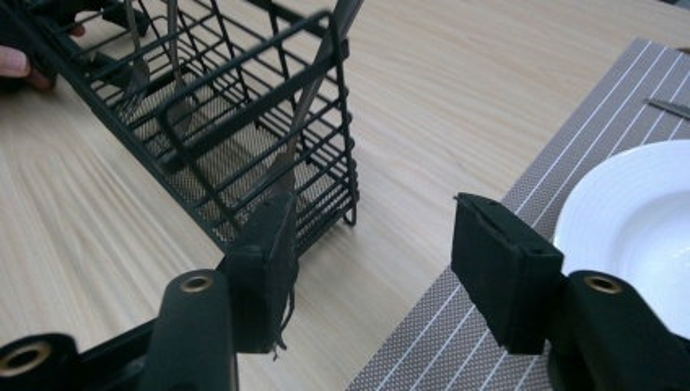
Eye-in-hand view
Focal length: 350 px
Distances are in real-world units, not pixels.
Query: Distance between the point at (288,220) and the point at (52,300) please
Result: Approximately 221 mm
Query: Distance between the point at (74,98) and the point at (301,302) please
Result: Approximately 300 mm
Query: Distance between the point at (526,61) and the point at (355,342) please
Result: Approximately 284 mm
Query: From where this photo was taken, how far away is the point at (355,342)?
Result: Approximately 195 mm
